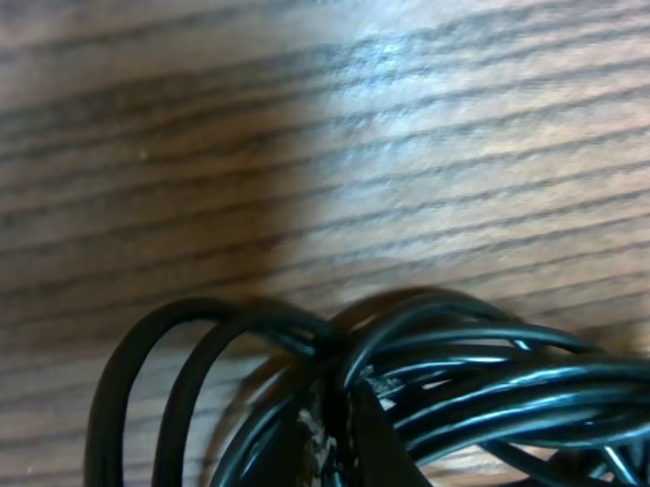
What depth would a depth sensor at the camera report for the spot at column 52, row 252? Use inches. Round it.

around 4 inches

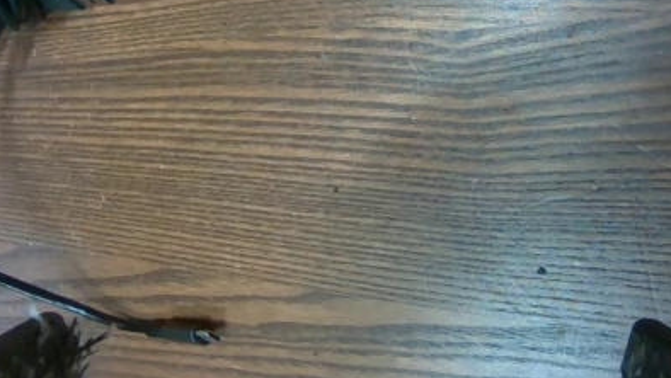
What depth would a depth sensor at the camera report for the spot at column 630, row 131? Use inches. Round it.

around 6 inches

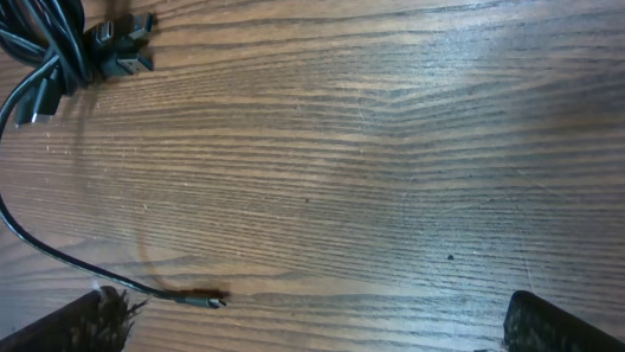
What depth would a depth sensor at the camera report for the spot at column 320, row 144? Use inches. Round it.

around 7 inches

